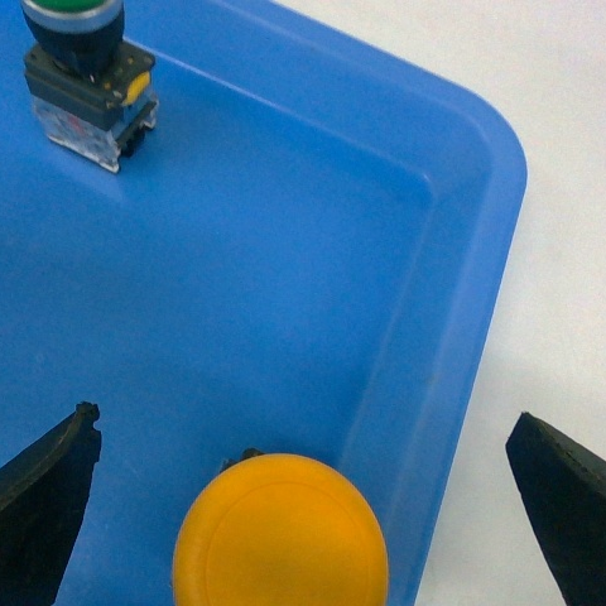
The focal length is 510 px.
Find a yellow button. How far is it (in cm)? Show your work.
Pixel: (279, 533)
Edge pixels: (181, 530), (380, 530)
Apparent size = 380 − 181 = 199 px
True size ≈ 3.6 cm
Distance = focal length × true size ÷ apparent size = 510 × 3.6 ÷ 199 = 9.2 cm
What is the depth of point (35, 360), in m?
0.166
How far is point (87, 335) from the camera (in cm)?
17.2
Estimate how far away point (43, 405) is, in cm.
16.1
